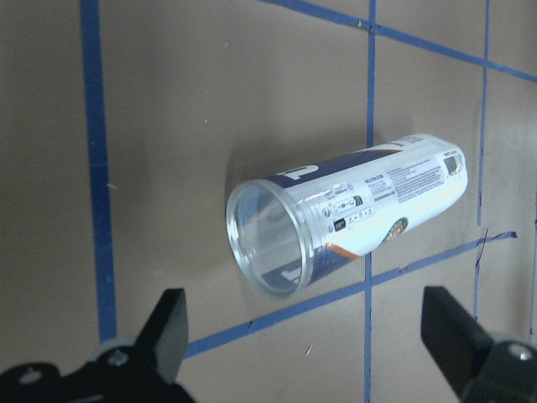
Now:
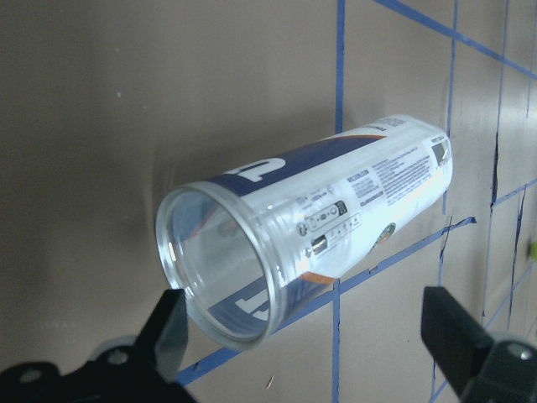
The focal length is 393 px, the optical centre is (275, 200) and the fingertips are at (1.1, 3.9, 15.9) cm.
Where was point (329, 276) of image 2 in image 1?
[348, 249]
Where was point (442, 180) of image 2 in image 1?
[455, 187]
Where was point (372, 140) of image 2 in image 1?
[389, 153]
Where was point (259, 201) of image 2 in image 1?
[297, 192]
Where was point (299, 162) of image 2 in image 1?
[328, 167]
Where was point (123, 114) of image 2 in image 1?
[208, 134]
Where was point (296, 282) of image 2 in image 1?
[321, 250]
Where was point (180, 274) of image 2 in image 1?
[241, 247]
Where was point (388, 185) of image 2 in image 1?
[400, 187]
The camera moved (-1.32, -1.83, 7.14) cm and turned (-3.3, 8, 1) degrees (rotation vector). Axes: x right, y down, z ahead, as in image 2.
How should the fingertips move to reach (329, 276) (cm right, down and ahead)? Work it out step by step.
In image 1: (348, 249)
Lens distortion: small
With the camera's turn undone = (348, 249) rotated by (3.3, -8, -1) degrees = (293, 225)
Shift in y = 225 − 276 = -51 px
Pixels from centre = 225 − 200 = 25 px
Depth = (focal length × move down − pixels from centre × move ahead) ÷ shift = (393 × (-1.83) − 25 × 7.14) ÷ (-51) = (-719.19 − 178.5) ÷ (-51) = -897.69 ÷ (-51) = 17.6 cm
Right of the camera = (x − centre x) × depth ÷ focal length = (329 − 275) × 17.6 ÷ 393 = 2.4 cm
Down from the camera = (y − centre y) × depth ÷ focal length = (276 − 200) × 17.6 ÷ 393 = 3.4 cm
Offset = (right, down, depth) − fingertips = (2.4, 3.4, 17.6) − (1.1, 3.9, 15.9) = (1.3, -0.5, 1.7) cm
Would closing now pinch that exact spot? no
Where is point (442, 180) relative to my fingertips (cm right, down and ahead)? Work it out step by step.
In image 1: (455, 187)
Lens distortion: small
With the camera's turn undone = (455, 187) rotated by (3.3, -8, -1) degrees = (392, 163)
Shift in x = 392 − 442 = -50 px
Pixels from centre = 392 − 275 = 117 px
Depth = (focal length × move right − pixels from centre × move ahead) ÷ shift = (393 × (-1.32) − 117 × 7.14) ÷ (-50) = (-518.76 − 835.38) ÷ (-50) = -1354.14 ÷ (-50) = 27.1 cm
Right of the camera = (x − centre x) × depth ÷ focal length = (442 − 275) × 27.1 ÷ 393 = 11.5 cm
Down from the camera = (y − centre y) × depth ÷ focal length = (180 − 200) × 27.1 ÷ 393 = -1.4 cm
Offset = (right, down, depth) − fingertips = (11.5, -1.4, 27.1) − (1.1, 3.9, 15.9) = (10.4, -5.3, 11.2) cm
Would closing now pinch that exact spot? no
